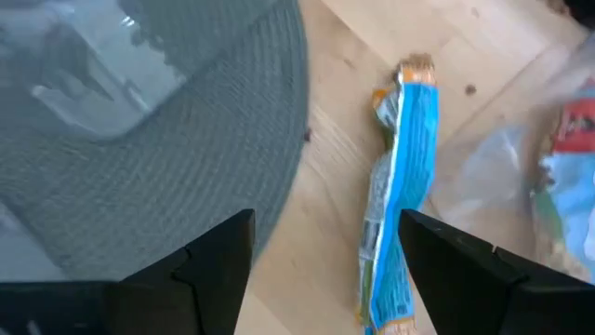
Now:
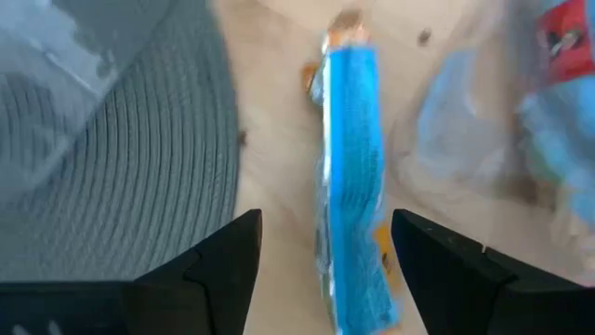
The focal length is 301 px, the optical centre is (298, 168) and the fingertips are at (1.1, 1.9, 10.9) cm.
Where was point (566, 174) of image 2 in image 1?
[566, 218]
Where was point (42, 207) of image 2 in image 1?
[118, 152]
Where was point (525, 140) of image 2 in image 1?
[537, 189]
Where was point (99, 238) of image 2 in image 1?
[164, 191]
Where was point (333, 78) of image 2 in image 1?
[405, 106]
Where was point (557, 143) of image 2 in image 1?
[565, 196]
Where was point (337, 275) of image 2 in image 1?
[379, 263]
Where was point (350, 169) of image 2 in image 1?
[407, 182]
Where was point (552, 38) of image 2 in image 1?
[571, 119]
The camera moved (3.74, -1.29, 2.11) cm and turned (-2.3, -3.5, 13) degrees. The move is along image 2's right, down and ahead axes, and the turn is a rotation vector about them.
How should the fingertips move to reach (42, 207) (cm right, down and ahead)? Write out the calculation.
Match in image 1: (118, 152)
Lens distortion: small
With the camera's turn undone = (118, 152) rotated by (2.3, 3.5, -13) degrees = (142, 178)
Shift in x = 142 - 42 = 100 px
Pixels from centre = 142 - 298 = -156 px
Depth = (focal length × move right - pixels from centre × move ahead) / shift = (301 × 3.74 - (-156) × 2.11) / 100 = (1125.74 - (-329.16)) / 100 = 1454.9 / 100 = 14.5 cm
Right of the camera ≈ -12.5 cm
Down from the camera ≈ 1.9 cm
Offset = (right, down, depth) - fingertips = (-12.5, 1.9, 14.5) - (1.1, 1.9, 10.9) = (-13.6, 0.0, 3.6) cm
Would the fingertips close on that exact spot? no
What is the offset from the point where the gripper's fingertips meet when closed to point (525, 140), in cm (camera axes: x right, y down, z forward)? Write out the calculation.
Match in image 1: (537, 189)
Lens distortion: small
With the camera's turn undone = (537, 189) rotated by (2.3, 3.5, -13) degrees = (566, 118)
Shift in x = 566 - 525 = 41 px
Pixels from centre = 566 - 298 = 268 px
Depth = (focal length × move right - pixels from centre × move ahead) / shift = (301 × 3.74 - 268 × 2.11) / 41 = (1125.74 - 565.48) / 41 = 560.26 / 41 = 13.7 cm
Right of the camera ≈ 10.5 cm
Down from the camera ≈ -1.3 cm
Offset = (right, down, depth) - fingertips = (10.5, -1.3, 13.7) - (1.1, 1.9, 10.9) = (9.4, -3.2, 2.8) cm
Would the fingertips close on that exact spot? no
